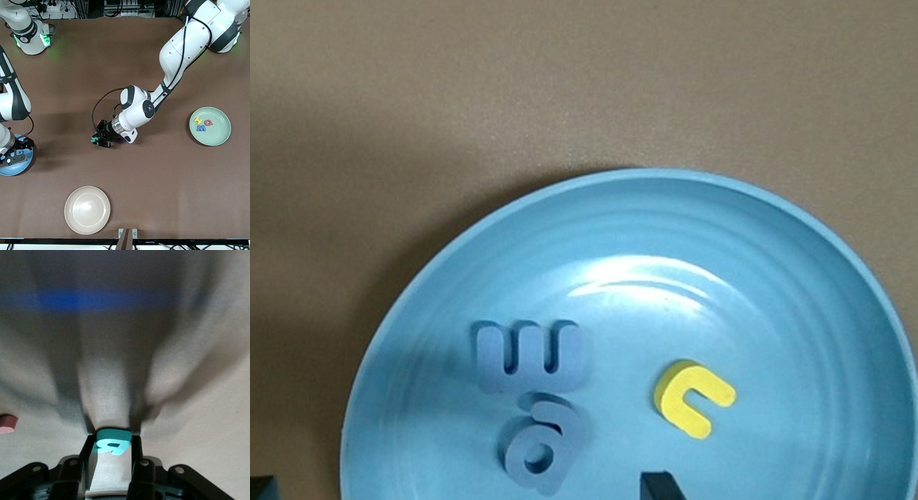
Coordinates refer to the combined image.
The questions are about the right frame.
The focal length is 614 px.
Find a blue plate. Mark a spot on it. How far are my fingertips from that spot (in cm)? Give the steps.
Where the fingertips would meet: at (461, 481), depth ≈ 16.4 cm
Blue plate: at (814, 353), depth ≈ 22.0 cm
Ahead = object depth - fingertip depth = 22.0 - 16.4 = 5.6 cm
Right of the fingertips ≈ 12.4 cm
Down from the fingertips ≈ -2.6 cm
Straight-line distance = sqrt(ahead^2 + right^2 + down^2) = sqrt(5.6^2 + 12.4^2 + (-2.6)^2) = 13.9 cm
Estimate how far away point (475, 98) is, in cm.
20.5
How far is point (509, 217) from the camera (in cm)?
18.6
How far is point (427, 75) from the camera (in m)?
0.20
